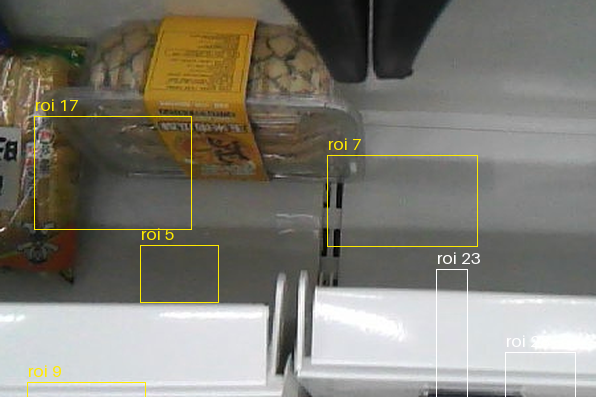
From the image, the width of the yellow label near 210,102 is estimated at 0.073 m.
